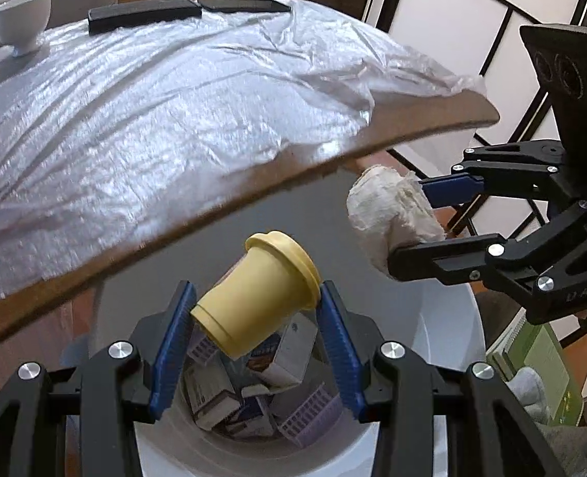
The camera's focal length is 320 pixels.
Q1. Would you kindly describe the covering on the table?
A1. The table is covered with a clear, wrinkled plastic sheet.

Q2. Quick one: depth of the white bin at (417, 322)?
A2. 28.7 cm.

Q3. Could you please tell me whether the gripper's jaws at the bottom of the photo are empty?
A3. No, they are holding an object.

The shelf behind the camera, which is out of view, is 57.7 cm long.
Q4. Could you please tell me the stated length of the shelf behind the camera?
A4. 57.7 cm

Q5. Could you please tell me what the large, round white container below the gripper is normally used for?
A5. Holding or storing items

